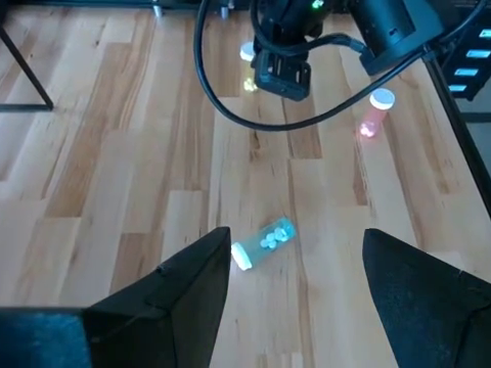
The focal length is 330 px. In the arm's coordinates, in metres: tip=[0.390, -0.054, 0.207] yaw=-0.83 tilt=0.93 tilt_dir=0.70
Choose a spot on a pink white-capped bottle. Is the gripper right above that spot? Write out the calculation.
Pink white-capped bottle: at (384, 98)
Where the gripper would land: (272, 346)
Offset right in the picture ≈ 0.122 m
Offset up in the picture ≈ 0.248 m
Picture right, in the arm's axes = (cos(yaw), sin(yaw)) = (cos(-0.83), sin(-0.83)) = (0.675, -0.738)
Picture up, in the arm's axes = (-sin(yaw), cos(yaw)) = (0.738, 0.675)
Move = offset right × picture right + offset up × picture up = 0.122 × (0.675, -0.738) + 0.248 × (0.738, 0.675) = (0.265, 0.077) m
Goal = tip + move = (0.390, -0.054) + (0.265, 0.077) = (0.655, 0.023) m
Distance to move = √(0.265² + 0.077²) = 0.276 m
Lined up (within 0.02 m)? 0.276 ≥ 0.02, so no
